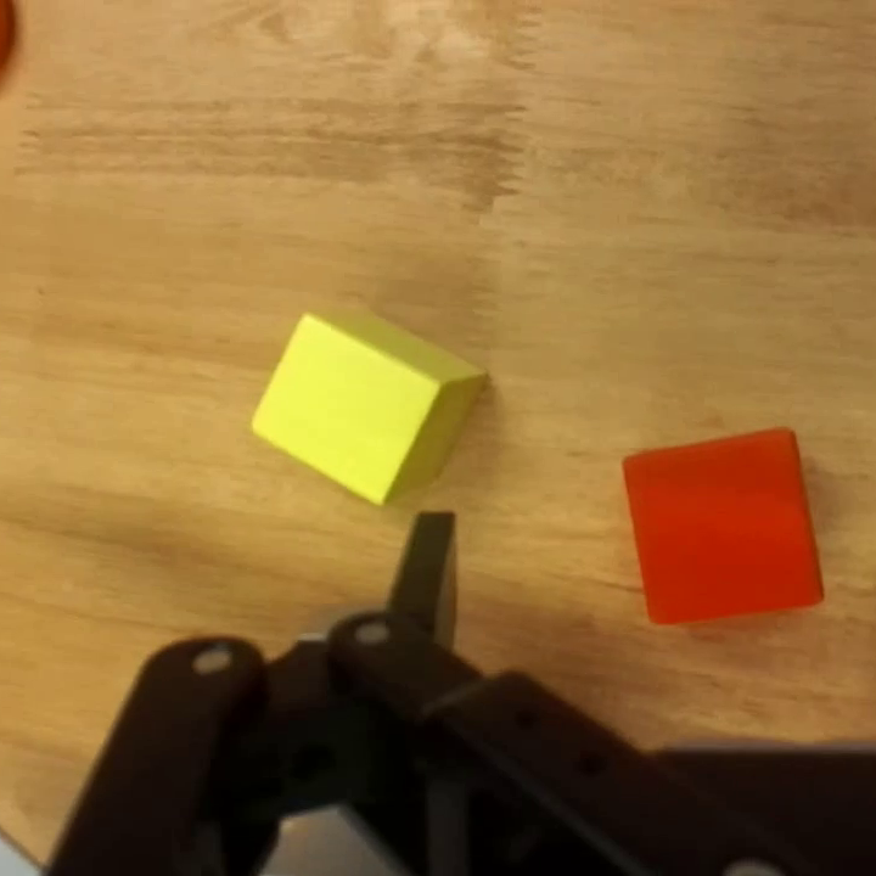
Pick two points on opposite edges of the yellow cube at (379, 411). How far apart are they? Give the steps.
Actual span ≈ 4.0 cm
Opposite edges: (282, 361), (450, 448)
Apparent span = √((450 − 282)² + (448 − 361)²) = 189 px
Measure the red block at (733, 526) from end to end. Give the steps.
Actual span ≈ 3.2 cm
Opposite edges: (637, 543), (810, 514)
Apparent span = √((810 − 637)² + (543 − 514)²) = 175 px
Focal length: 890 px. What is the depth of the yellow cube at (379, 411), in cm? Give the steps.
Depth = focal length × actual span ÷ apparent span = 890 × 4.0 ÷ 189 = 18.8 cm
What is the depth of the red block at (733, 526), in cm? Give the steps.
Depth = focal length × actual span ÷ apparent span = 890 × 3.2 ÷ 175 = 16.3 cm
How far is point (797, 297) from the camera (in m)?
0.191
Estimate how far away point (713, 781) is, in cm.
8.9
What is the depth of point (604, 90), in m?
0.201
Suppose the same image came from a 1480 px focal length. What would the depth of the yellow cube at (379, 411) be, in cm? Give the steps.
Depth = focal length × actual span ÷ apparent span = 1480 × 4.0 ÷ 189 = 31.3 cm
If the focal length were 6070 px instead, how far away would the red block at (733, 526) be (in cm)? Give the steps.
Depth = focal length × actual span ÷ apparent span = 6070 × 3.2 ÷ 175 = 111.0 cm
